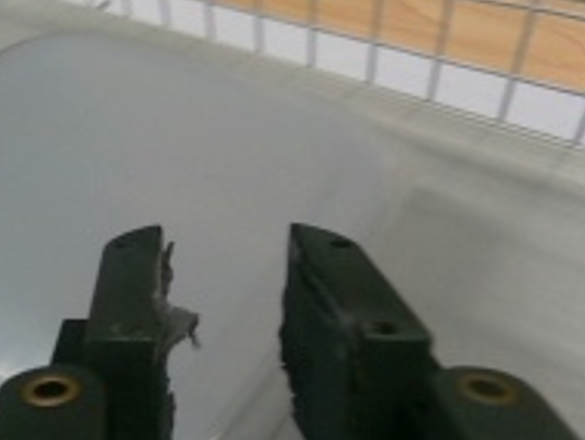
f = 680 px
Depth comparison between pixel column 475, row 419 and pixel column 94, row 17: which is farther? pixel column 94, row 17
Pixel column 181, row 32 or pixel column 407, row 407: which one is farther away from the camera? pixel column 181, row 32
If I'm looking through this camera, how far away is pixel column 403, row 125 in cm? 25.8
